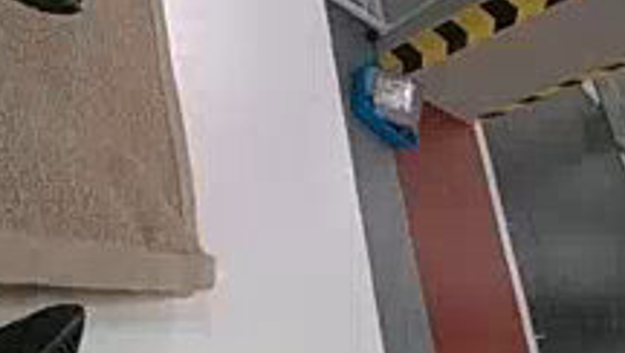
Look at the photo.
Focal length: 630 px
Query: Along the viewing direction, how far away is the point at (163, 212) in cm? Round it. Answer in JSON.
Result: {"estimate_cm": 28}
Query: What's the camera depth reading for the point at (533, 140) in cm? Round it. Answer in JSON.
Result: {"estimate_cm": 387}
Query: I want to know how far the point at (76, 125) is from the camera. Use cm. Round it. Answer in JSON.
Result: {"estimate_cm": 26}
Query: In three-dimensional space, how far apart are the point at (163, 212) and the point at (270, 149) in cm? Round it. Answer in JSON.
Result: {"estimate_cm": 10}
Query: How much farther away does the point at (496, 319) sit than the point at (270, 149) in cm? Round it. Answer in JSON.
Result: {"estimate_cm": 218}
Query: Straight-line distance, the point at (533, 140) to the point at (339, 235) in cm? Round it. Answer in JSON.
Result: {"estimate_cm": 374}
